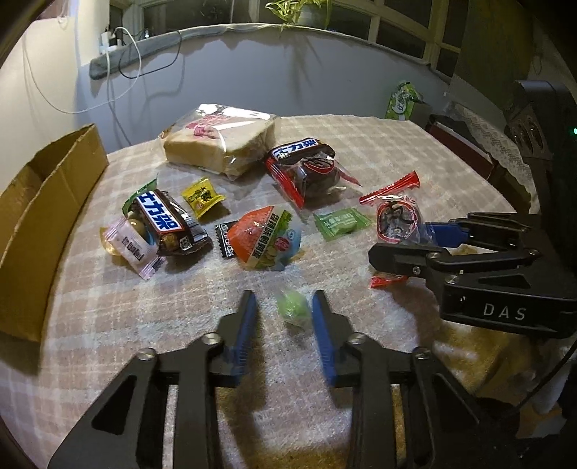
[request] What's the depth of the point at (300, 124) in this frame? No need to be exact.
[reply] 299 millimetres
[request] What's the distance to the point at (118, 174) from the camera position? No need to be exact.
[reply] 203 millimetres
[request] Let me know the depth of the point at (145, 125). No need to be exact.
[reply] 535 millimetres
[request] the depth at the point at (457, 140)? No need to be exact.
[reply] 608 millimetres
[request] What depth would a depth sensor at the camera report for the point at (409, 227)? No need to be exact.
[reply] 131 millimetres
[request] distance between the point at (409, 227) and the point at (366, 101)? No need to be exact.
[reply] 842 millimetres
[request] what depth is the point at (391, 377) at
No need to be exact.
[reply] 62 millimetres
[request] From where this photo was taken, how far away is the point at (366, 101)? No need to be exact.
[reply] 725 millimetres
